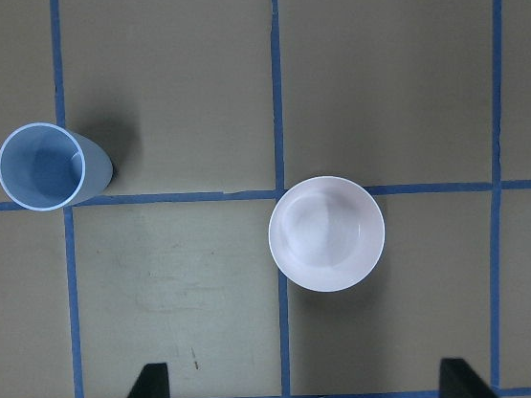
Operator: Teleop check — nudging the hand 20 cm forward, would it still be short of the pale pink bowl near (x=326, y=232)?
Robot: Yes
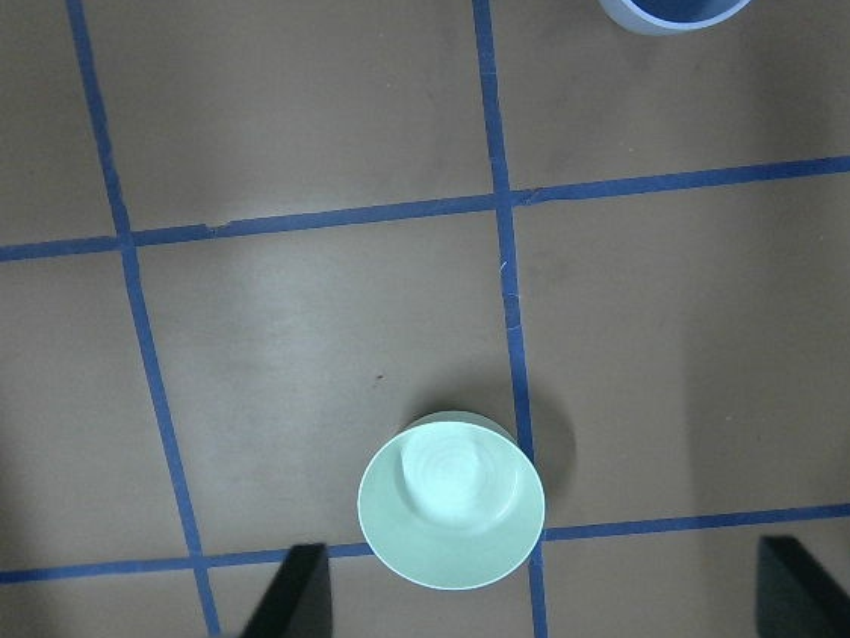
Operator: Teleop check — nudging the hand 15 cm forward, would it still be short of the mint-green bowl near (x=451, y=504)?
Robot: Yes
